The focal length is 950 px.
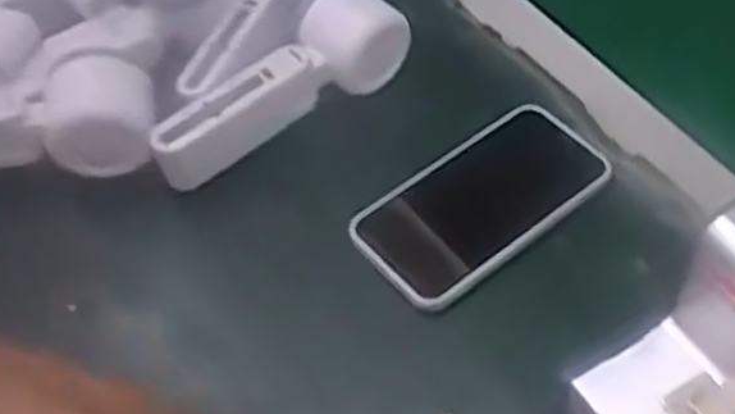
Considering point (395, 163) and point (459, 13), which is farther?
point (459, 13)

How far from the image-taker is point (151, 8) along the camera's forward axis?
56.3 centimetres

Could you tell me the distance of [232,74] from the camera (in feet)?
1.771

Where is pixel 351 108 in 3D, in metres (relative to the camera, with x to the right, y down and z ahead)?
(-0.009, -0.057, 0.554)

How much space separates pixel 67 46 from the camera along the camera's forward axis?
55.2 cm

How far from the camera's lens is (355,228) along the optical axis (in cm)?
51.5

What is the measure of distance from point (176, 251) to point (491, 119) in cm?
19.7

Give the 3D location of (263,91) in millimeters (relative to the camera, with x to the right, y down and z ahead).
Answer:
(-57, -64, 538)

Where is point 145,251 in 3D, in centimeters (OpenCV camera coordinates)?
(-12.4, 2.5, 55.5)

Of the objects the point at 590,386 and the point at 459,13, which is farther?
the point at 459,13

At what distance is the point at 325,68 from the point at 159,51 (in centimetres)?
9.4

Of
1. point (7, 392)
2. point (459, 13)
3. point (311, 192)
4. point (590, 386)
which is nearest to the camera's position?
point (7, 392)

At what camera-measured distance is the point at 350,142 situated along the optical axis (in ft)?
1.763

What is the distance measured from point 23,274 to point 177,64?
0.149 m

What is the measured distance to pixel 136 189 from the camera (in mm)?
546

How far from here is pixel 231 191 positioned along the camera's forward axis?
54.7 centimetres

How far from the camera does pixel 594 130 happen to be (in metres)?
0.562

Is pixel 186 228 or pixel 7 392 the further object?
pixel 186 228

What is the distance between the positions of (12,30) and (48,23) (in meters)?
0.019

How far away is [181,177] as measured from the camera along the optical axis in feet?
1.774

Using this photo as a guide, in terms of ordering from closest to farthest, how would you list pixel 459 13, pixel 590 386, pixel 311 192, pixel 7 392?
pixel 7 392 < pixel 590 386 < pixel 311 192 < pixel 459 13

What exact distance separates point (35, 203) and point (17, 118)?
0.050m

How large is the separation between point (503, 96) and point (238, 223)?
0.559ft
